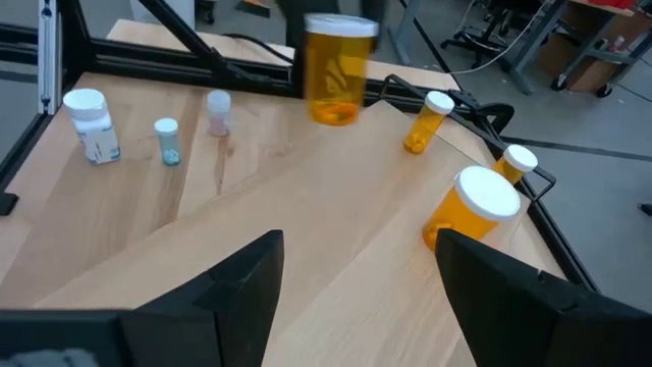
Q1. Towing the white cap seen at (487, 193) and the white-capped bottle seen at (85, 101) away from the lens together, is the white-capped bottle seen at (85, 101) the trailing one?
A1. No

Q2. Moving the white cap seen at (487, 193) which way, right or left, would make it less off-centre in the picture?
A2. Left

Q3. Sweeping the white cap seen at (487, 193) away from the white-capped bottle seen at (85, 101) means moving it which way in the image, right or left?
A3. Right

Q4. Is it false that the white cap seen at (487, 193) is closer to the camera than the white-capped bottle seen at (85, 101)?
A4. No

